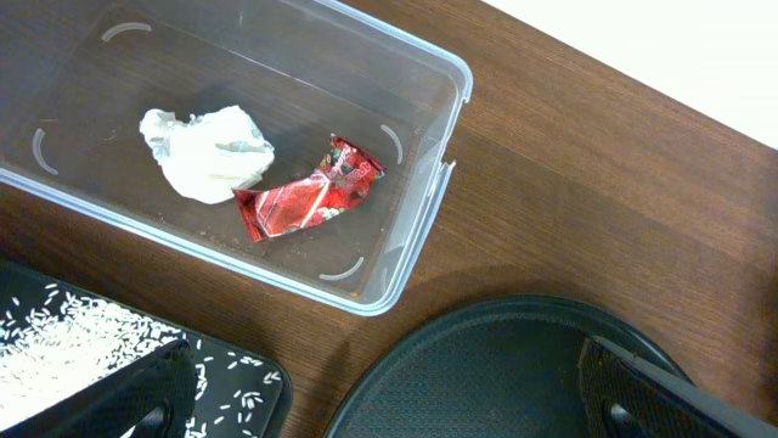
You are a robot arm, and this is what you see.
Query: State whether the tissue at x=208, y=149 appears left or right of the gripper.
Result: Easy: left.
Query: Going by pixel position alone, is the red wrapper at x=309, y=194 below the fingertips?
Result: No.
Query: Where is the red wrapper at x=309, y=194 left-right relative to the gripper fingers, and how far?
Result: Approximately 6.0cm left.
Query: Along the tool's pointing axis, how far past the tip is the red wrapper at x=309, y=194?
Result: Roughly 19.8cm ahead of the tips.
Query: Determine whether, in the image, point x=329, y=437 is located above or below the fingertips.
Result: Point x=329, y=437 appears below the fingertips in the image.
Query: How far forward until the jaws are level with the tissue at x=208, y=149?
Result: Roughly 21.3cm.
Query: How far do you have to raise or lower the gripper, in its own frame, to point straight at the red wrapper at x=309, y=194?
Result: Move 3.8cm down.
